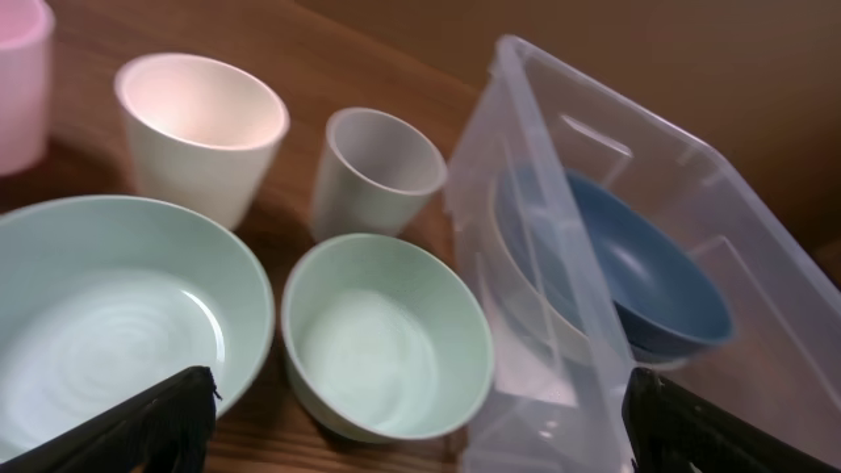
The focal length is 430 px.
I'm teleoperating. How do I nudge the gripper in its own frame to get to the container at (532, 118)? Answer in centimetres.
Looks like 6.9cm right, 2.2cm up and 19.7cm forward.

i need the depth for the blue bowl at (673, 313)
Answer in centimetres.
The depth is 36.7cm.

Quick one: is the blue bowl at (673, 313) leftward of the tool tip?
No.

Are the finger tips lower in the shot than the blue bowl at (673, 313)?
Yes.

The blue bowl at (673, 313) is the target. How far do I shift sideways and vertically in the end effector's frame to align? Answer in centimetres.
The gripper should go 21.8cm right and 14.8cm down.

